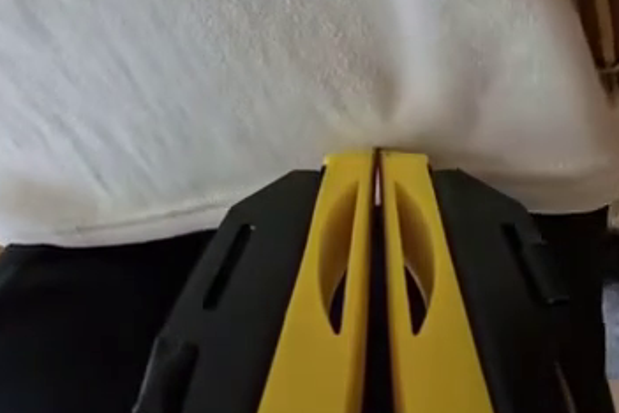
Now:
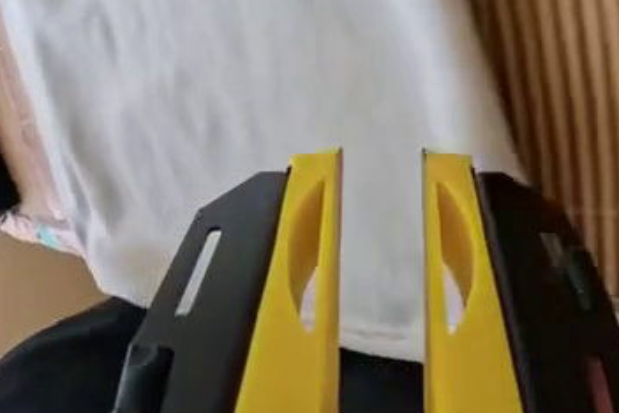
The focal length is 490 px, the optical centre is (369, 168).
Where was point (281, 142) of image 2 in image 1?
out of view
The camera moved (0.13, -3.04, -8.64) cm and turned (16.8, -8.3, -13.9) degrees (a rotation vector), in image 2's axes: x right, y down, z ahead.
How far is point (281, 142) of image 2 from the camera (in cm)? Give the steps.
In image 1: out of view, so can't triangulate
Depth: about 26.1 cm
